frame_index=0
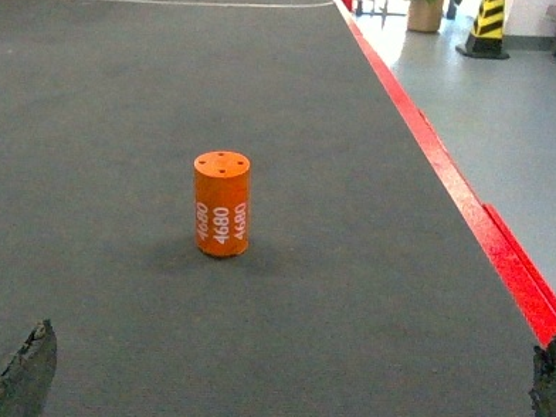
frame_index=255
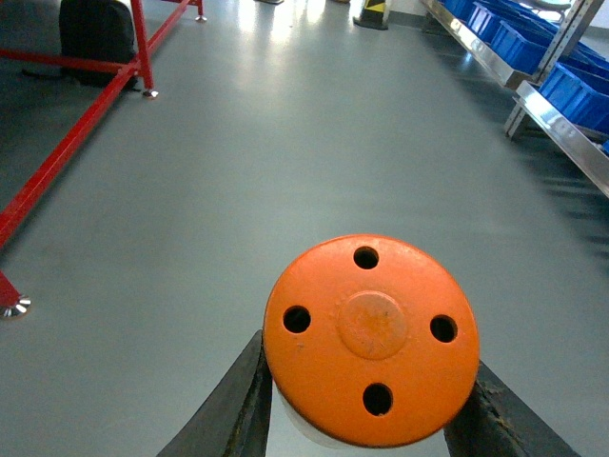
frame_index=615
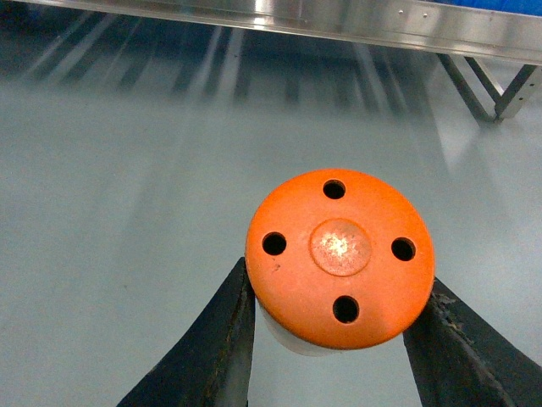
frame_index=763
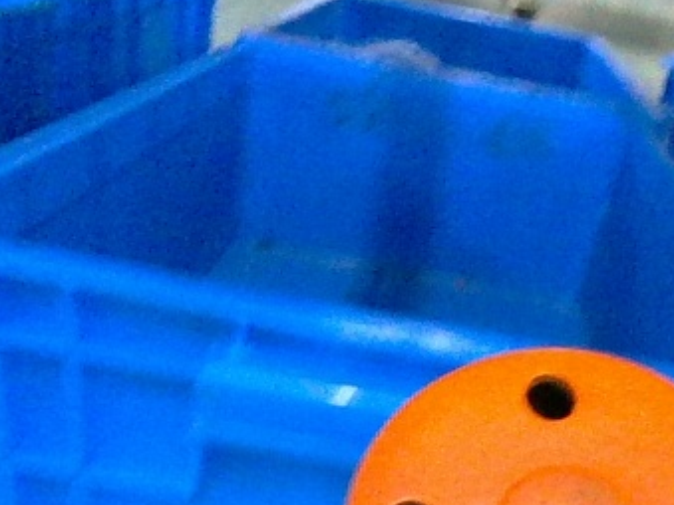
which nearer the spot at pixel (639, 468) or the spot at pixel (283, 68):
the spot at pixel (639, 468)
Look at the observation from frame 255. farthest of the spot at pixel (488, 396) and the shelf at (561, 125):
the shelf at (561, 125)
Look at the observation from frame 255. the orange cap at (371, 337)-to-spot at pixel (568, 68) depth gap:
180.8 cm
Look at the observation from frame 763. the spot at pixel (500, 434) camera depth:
7.0 cm
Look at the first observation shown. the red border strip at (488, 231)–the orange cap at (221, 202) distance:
25.9 cm
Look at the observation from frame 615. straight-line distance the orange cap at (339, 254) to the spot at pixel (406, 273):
1.5 cm
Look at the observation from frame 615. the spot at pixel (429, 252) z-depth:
7.6 cm
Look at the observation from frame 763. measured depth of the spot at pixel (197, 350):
24.3 cm
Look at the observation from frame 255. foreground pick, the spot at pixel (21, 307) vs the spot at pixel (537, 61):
the spot at pixel (21, 307)
